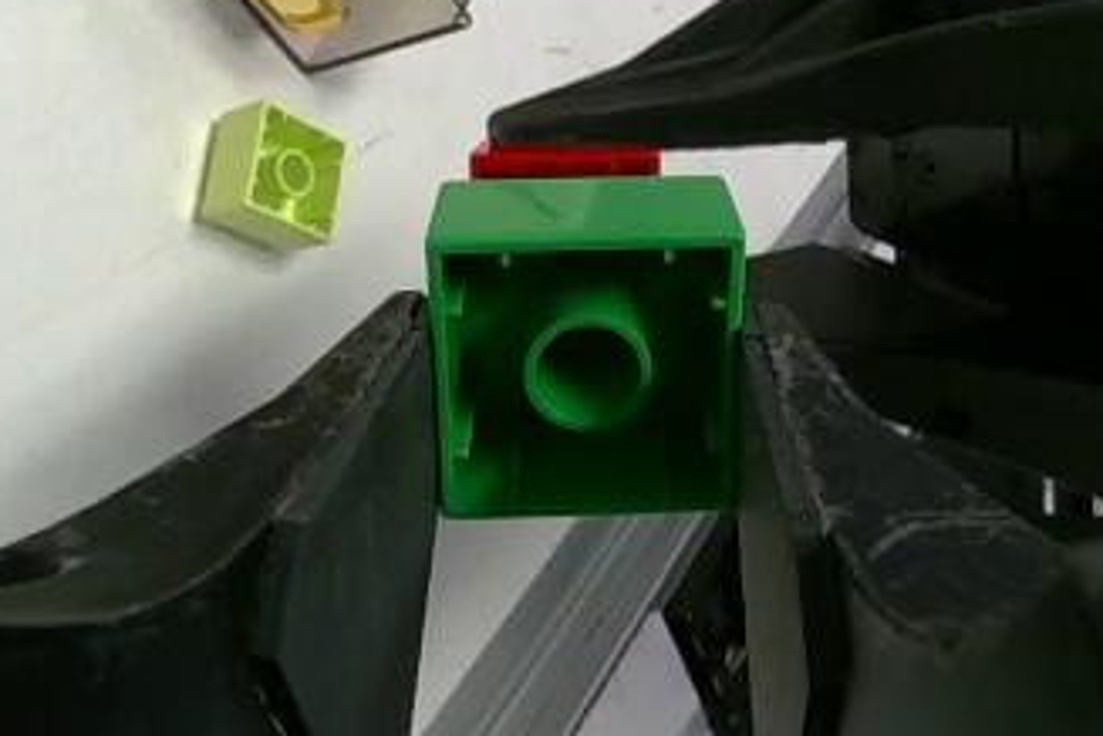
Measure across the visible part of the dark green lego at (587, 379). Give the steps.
True span ≈ 3.8 cm
Opposite edges: (584, 179), (590, 513)
Span in pixels = √((590 - 584)² + (513 - 179)²) = 334 px
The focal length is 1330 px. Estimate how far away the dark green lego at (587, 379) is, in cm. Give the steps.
Depth = focal length × true span / span in pixels = 1330 × 3.8 / 334 = 15.1 cm
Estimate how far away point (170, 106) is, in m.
0.364
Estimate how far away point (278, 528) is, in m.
0.082
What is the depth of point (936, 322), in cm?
23.0
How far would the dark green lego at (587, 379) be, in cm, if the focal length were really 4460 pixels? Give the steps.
Depth = focal length × true span / span in pixels = 4460 × 3.8 / 334 = 50.7 cm
